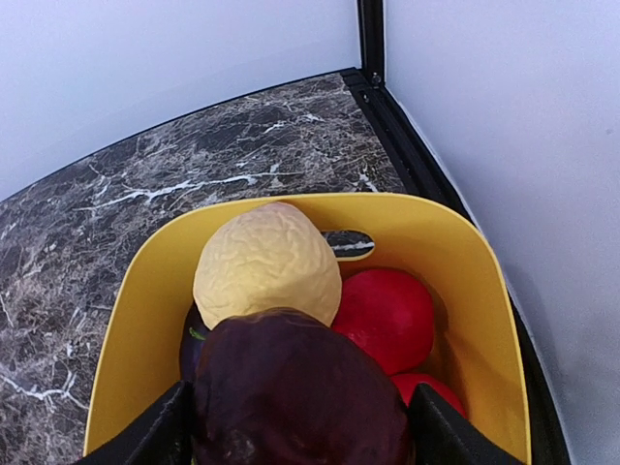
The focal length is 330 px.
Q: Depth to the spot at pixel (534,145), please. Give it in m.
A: 0.206 m
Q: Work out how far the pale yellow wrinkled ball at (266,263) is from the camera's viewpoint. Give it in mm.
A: 144 mm
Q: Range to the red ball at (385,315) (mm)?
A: 186 mm
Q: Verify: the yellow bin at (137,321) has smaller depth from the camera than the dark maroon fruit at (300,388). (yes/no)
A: No
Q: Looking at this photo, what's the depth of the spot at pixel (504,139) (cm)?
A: 24.4 cm
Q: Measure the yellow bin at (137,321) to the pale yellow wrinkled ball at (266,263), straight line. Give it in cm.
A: 9.9 cm
